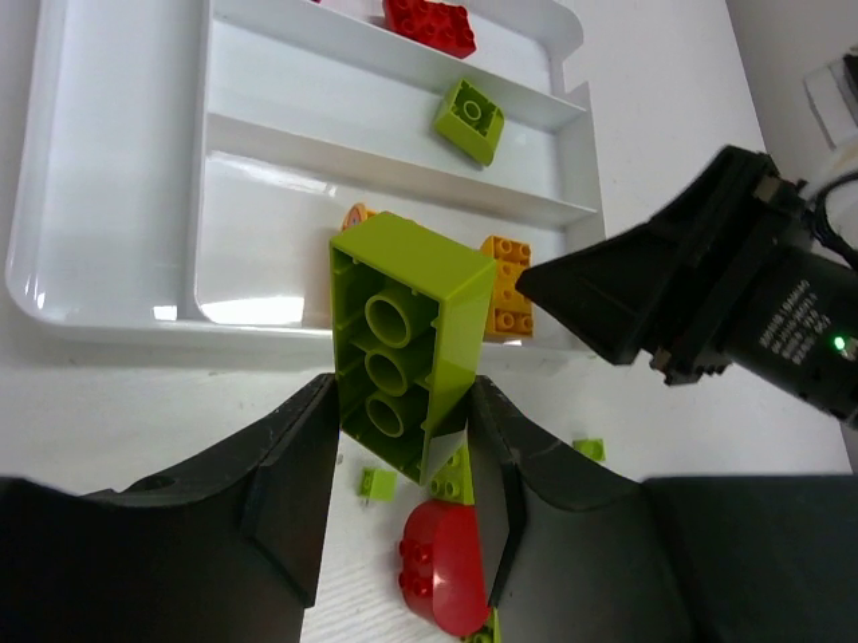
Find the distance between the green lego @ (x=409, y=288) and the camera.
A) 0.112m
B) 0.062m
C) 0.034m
A
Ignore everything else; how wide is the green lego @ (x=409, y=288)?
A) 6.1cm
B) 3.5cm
B
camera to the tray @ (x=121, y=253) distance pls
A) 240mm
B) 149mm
A
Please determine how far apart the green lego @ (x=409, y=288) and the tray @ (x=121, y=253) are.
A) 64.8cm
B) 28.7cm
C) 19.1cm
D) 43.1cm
C
